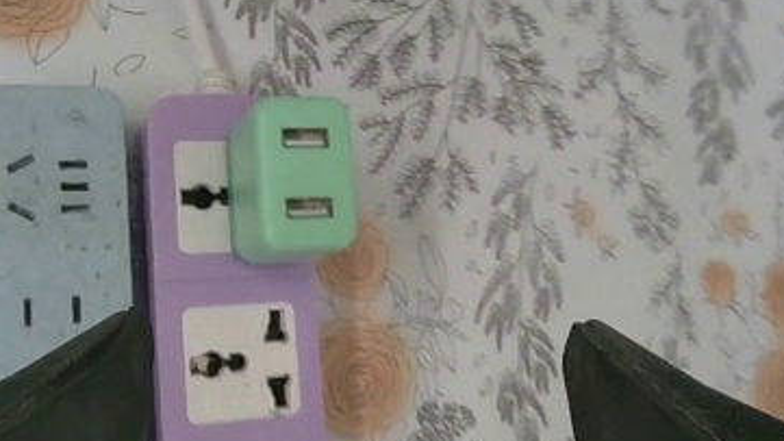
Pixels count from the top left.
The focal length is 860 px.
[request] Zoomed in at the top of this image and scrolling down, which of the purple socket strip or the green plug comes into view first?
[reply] the green plug
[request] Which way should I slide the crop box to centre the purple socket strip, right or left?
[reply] left
